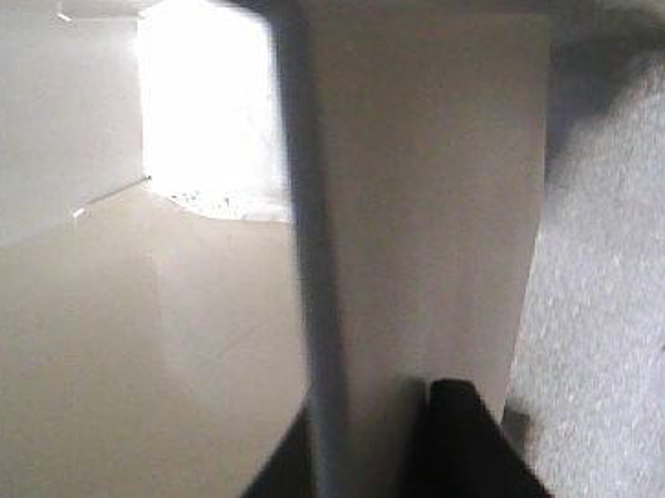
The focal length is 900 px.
### Please tell me the depth of the surface at (306, 495) as seen from the camera.
A) 8.8 centimetres B) 14.4 centimetres
A

### I want to know how far the surface at (475, 270) is from the camera.
A) 15.2 centimetres B) 25.0 centimetres
A

### Please identify which of the surface at (599, 140) and the surface at (491, 295) is nearest the camera.
A) the surface at (491, 295) B) the surface at (599, 140)
A

### Let me know the depth of the surface at (554, 209).
A) 166.7 centimetres B) 76.7 centimetres
B

### What's the depth to the surface at (4, 374)?
A) 67.0 centimetres B) 126.9 centimetres C) 35.4 centimetres
C

### is the surface at (323, 345) further away than 10 centimetres from cam
A) Yes B) No
B

### What's the as-the-crow-flies distance from the surface at (4, 374) to the surface at (554, 209)?
A) 74.9 centimetres B) 52.5 centimetres
B

